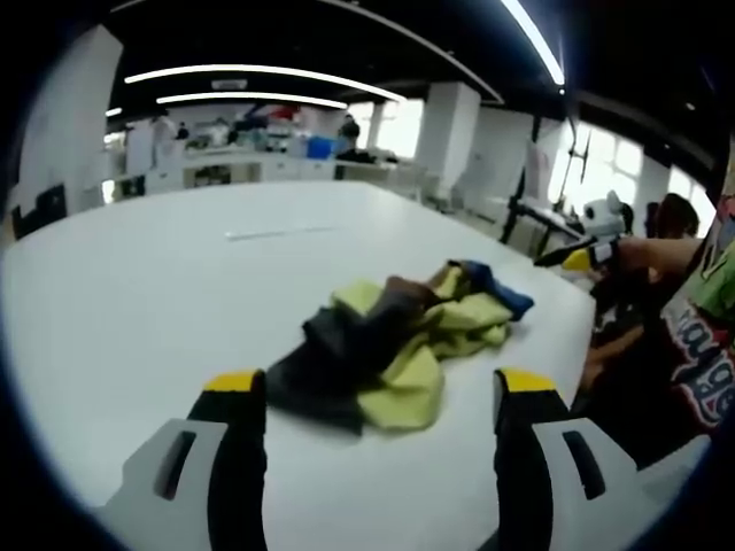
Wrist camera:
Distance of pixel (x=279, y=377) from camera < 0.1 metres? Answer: No
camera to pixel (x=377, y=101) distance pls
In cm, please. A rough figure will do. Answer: Maybe 506 centimetres.
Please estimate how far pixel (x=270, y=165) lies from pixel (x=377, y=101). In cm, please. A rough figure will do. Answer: Estimated: 455 centimetres.
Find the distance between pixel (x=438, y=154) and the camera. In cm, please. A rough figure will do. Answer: That's 383 centimetres.
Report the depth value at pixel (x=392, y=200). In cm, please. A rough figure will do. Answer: It's roughly 96 centimetres from the lens.
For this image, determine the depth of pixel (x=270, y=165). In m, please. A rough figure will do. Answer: It's about 1.99 metres away.
